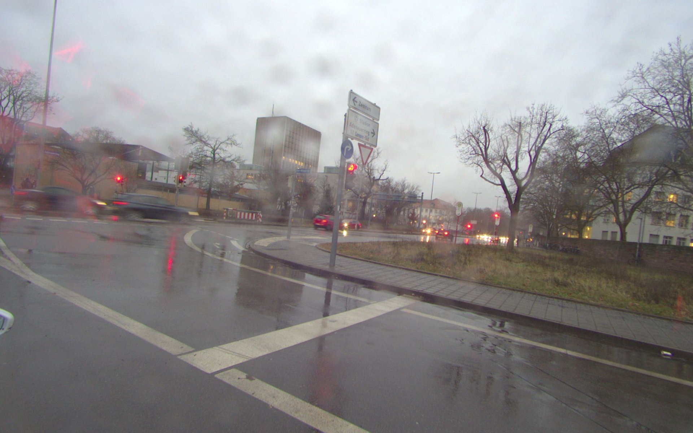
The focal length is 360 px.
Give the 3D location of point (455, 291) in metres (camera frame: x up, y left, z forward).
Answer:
(-1.61, -2.74, 9.11)

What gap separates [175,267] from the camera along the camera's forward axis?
327 inches

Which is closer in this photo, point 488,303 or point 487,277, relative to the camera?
point 488,303

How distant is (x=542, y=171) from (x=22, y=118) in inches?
1968

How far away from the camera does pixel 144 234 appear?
13.9 m

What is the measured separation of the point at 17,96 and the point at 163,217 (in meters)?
8.33

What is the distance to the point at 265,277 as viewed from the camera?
860cm

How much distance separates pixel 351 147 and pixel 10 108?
9687 millimetres

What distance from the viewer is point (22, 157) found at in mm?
12632

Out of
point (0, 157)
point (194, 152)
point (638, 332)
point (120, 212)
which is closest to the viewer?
point (638, 332)

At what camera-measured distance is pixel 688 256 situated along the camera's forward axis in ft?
97.9

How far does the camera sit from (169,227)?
17025mm

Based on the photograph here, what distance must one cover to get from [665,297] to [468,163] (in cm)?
1704

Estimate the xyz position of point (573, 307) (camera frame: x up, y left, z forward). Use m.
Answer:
(-1.92, -5.49, 8.67)

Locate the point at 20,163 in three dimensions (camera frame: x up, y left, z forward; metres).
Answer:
(1.73, 9.48, 10.29)

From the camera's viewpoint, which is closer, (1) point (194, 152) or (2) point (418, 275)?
(2) point (418, 275)

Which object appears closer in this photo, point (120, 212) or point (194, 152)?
point (120, 212)

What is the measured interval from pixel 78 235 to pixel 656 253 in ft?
142

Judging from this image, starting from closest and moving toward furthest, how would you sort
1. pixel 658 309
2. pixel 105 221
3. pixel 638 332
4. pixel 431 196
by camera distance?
pixel 638 332, pixel 658 309, pixel 105 221, pixel 431 196

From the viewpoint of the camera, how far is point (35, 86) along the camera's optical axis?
1244 centimetres

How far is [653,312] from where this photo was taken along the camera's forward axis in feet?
28.9

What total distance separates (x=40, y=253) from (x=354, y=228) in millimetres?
40453

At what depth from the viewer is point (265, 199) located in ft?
257
